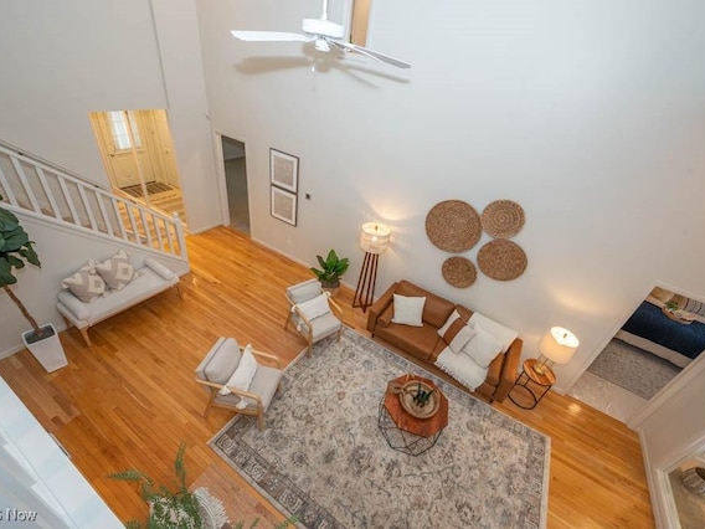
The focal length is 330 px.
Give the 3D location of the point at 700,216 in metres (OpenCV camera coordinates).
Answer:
(3.28, -0.45, 2.98)

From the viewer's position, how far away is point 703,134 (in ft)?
9.06

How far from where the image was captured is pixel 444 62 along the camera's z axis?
363cm

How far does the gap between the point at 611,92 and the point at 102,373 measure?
6150 mm

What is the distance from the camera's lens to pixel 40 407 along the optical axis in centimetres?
360

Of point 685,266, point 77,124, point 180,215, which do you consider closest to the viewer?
point 685,266

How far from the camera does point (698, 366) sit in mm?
3485

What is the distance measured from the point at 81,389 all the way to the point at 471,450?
4.41m

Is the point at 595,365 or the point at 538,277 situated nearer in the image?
the point at 538,277

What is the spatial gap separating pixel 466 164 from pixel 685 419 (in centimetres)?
369

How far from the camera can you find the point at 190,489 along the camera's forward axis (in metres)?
3.14

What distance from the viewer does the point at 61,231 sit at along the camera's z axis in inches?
160

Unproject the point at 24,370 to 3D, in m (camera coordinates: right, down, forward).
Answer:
(-3.73, 1.21, 3.92)

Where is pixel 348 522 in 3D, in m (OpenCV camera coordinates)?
(-0.03, 2.37, 3.05)

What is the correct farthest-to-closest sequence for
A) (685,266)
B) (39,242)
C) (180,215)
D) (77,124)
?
(180,215) > (77,124) > (39,242) > (685,266)

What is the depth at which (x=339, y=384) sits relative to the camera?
4.19 m

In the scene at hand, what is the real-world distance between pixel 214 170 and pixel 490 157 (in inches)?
199

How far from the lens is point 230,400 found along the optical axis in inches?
138

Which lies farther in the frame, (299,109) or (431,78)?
(299,109)

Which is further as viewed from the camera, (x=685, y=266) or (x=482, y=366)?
(x=482, y=366)

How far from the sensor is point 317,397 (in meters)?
4.01

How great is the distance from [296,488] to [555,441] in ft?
9.99

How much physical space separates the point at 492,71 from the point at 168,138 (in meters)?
6.97
